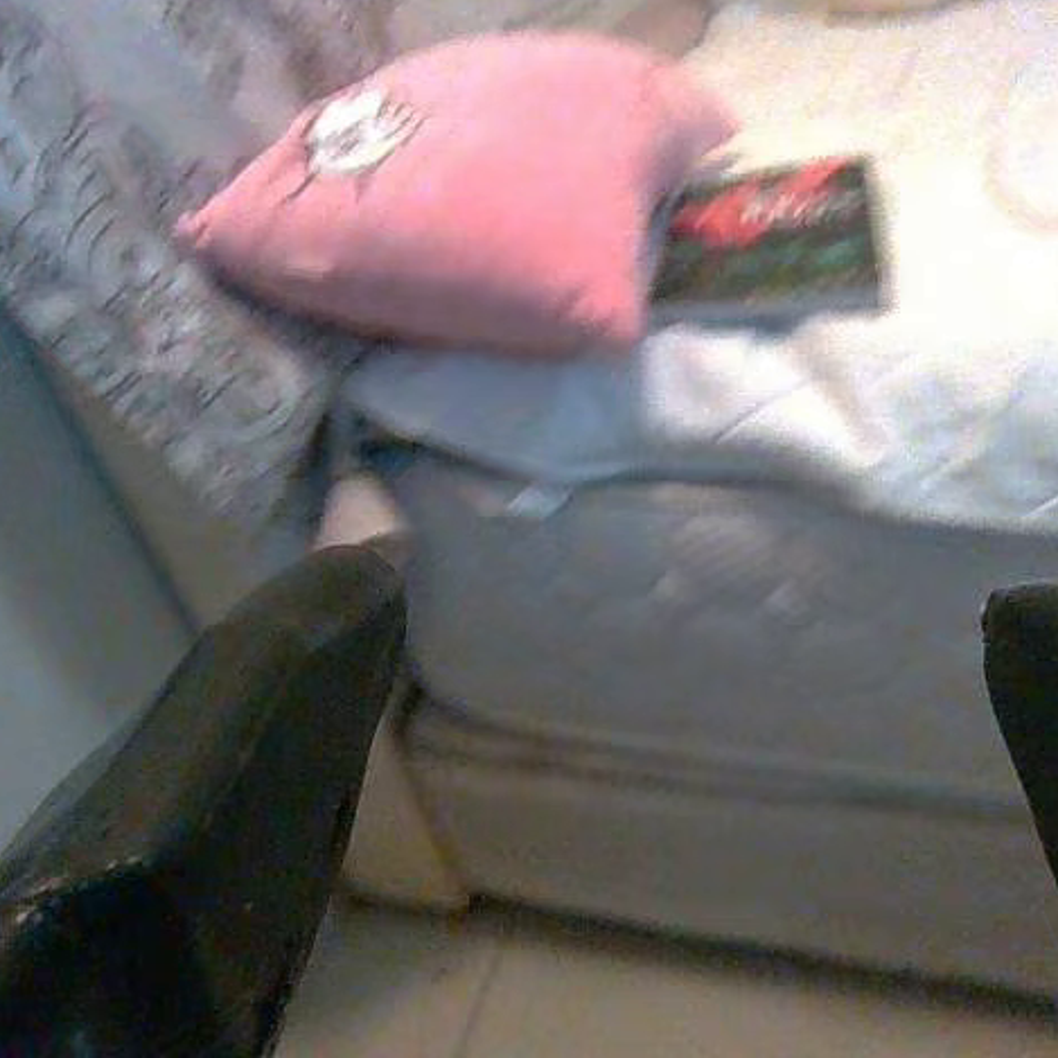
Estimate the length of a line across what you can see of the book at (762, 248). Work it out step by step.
Physical size ≈ 14.0 cm
Opposite edges: (658, 266), (878, 229)
Size in the image = √((878 − 658)² + (266 − 229)²) = 223 px
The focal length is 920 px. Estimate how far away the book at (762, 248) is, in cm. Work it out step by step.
Distance = focal length × physical size / size in the image = 920 × 14.0 / 223 = 57.8 cm
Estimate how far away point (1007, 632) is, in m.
0.098
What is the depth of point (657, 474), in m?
0.554
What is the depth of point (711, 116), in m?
0.716
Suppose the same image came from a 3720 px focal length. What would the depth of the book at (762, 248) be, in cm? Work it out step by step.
Distance = focal length × physical size / size in the image = 3720 × 14.0 / 223 = 233.5 cm
